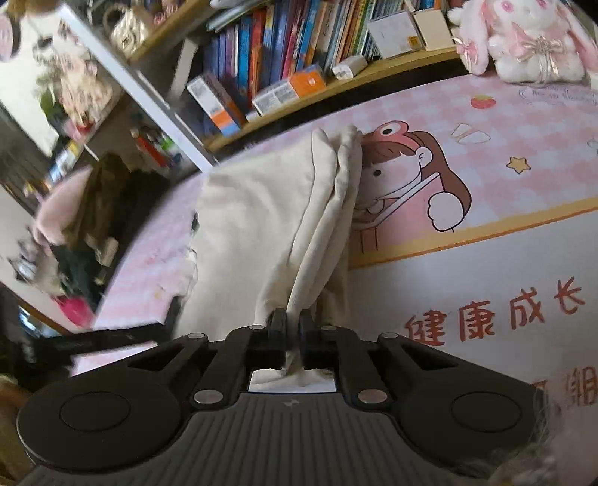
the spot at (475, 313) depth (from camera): 6.0 in
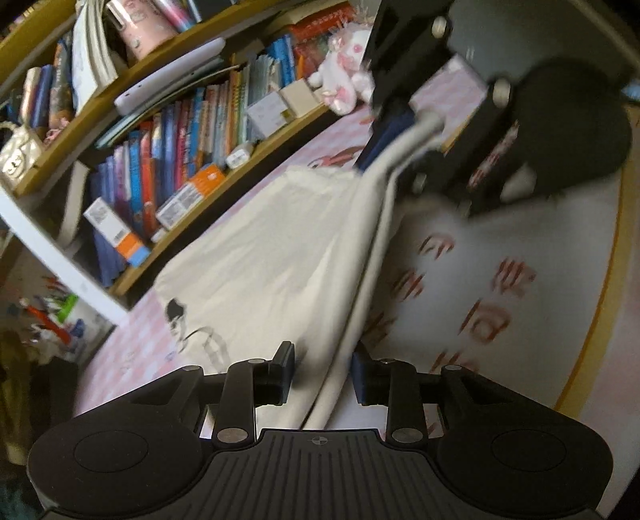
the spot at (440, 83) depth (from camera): 17.3 in
